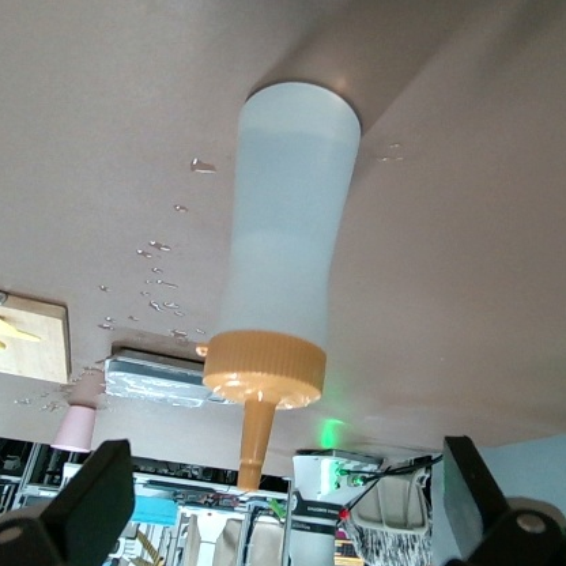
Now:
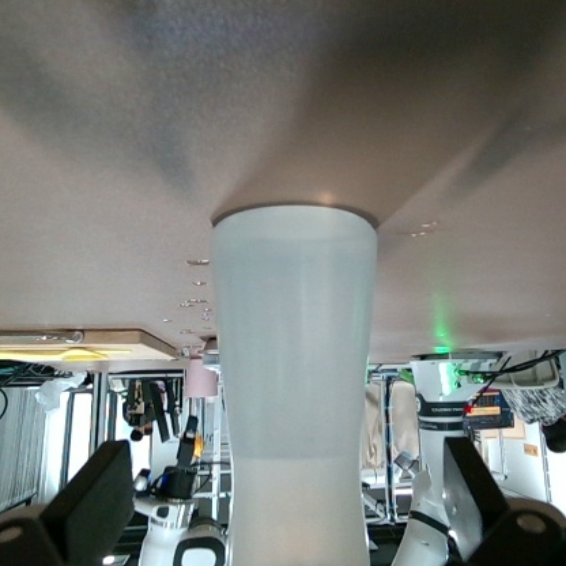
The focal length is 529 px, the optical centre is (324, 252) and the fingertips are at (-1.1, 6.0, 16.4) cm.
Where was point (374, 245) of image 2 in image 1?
[355, 156]
